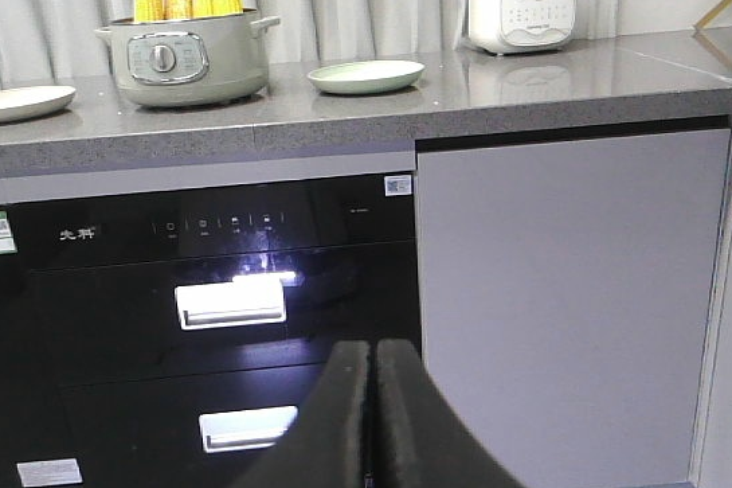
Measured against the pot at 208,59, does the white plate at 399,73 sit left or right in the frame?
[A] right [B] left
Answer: A
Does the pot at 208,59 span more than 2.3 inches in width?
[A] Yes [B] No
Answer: A
